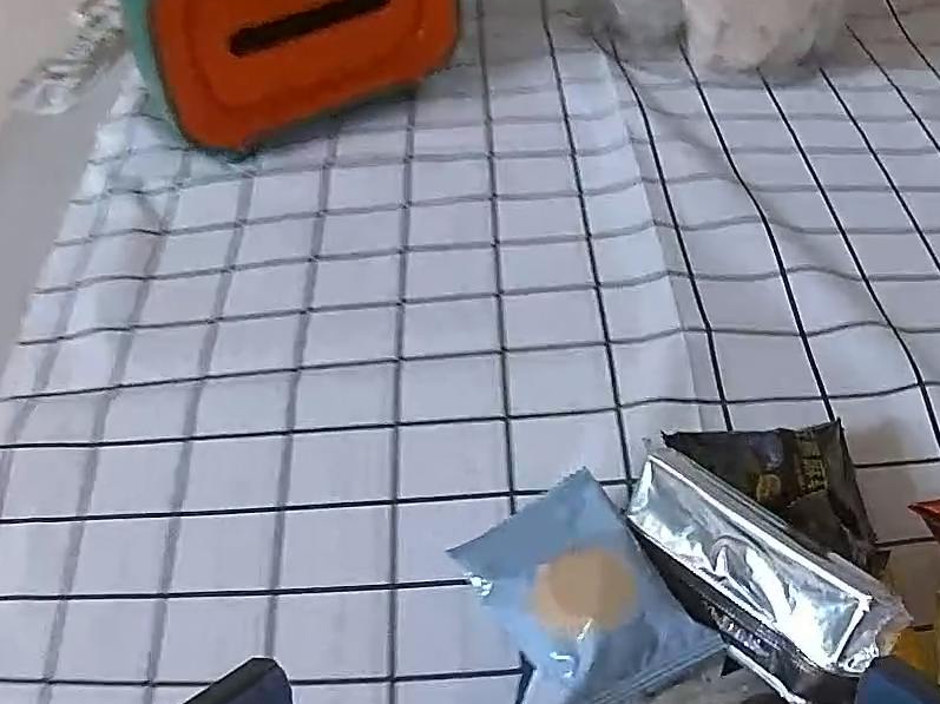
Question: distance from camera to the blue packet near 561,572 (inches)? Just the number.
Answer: 11.6

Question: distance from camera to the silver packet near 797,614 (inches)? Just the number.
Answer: 10.7

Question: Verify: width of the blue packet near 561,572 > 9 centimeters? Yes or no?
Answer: no

